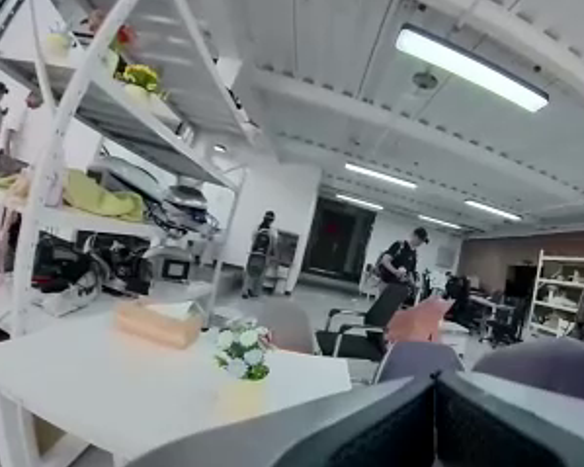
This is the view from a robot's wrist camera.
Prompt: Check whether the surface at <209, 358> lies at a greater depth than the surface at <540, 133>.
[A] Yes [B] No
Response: [B] No

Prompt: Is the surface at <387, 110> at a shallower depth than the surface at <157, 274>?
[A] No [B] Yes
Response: [A] No

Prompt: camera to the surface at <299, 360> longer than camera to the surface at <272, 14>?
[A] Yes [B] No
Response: [B] No

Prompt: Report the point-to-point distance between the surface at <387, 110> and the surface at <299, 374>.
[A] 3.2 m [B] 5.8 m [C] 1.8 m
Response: [A] 3.2 m

